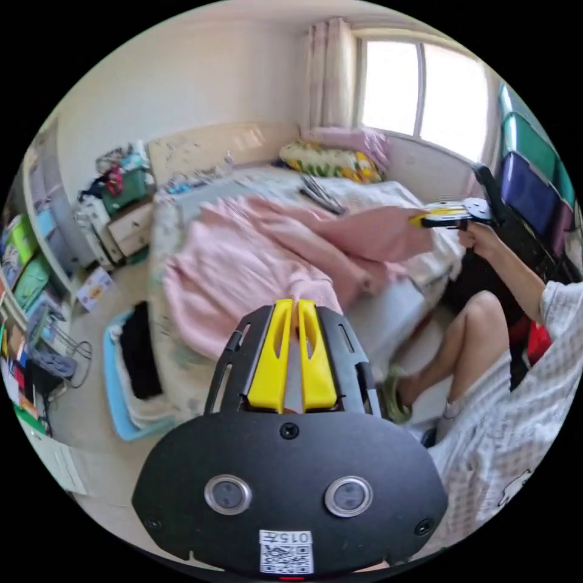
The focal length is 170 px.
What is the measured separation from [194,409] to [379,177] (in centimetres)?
208.9

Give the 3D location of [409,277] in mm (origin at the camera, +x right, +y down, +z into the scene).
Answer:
(331, -55, 425)

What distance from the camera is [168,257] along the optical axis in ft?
1.71

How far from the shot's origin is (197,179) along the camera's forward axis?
127.5 cm

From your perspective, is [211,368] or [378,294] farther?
[378,294]

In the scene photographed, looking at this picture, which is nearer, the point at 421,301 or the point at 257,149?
the point at 421,301

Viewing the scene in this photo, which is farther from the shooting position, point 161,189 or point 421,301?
point 161,189

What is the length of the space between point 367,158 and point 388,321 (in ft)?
5.34

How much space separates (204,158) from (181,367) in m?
2.31

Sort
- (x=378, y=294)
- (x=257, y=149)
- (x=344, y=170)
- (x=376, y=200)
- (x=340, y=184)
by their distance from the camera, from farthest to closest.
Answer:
(x=257, y=149)
(x=344, y=170)
(x=340, y=184)
(x=376, y=200)
(x=378, y=294)

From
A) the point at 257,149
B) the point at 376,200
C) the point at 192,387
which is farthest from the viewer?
the point at 257,149

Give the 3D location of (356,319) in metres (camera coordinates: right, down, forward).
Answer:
(0.126, 0.047, 0.333)

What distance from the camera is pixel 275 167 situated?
1.67m

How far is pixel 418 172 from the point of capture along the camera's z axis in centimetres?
114.7

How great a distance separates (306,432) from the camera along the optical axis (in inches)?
1.76

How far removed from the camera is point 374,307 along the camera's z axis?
1.157ft

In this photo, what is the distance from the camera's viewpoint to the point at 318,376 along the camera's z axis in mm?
70

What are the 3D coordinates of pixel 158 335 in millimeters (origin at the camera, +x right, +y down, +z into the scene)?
(-337, 96, 334)

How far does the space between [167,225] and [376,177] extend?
179.4cm

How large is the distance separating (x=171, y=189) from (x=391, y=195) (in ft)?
5.88

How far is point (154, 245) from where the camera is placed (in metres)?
0.62

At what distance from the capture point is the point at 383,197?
1.717ft

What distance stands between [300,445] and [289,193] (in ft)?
3.65
